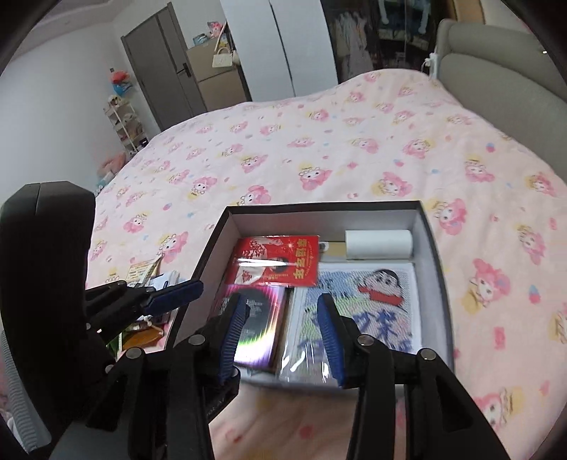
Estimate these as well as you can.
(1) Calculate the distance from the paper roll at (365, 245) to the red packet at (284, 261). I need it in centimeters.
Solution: 12.0 cm
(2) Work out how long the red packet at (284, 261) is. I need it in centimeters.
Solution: 13.8 cm
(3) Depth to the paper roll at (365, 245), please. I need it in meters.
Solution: 0.292 m
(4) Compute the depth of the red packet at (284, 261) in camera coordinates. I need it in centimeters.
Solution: 32.3 cm
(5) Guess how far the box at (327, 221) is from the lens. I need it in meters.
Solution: 0.316 m
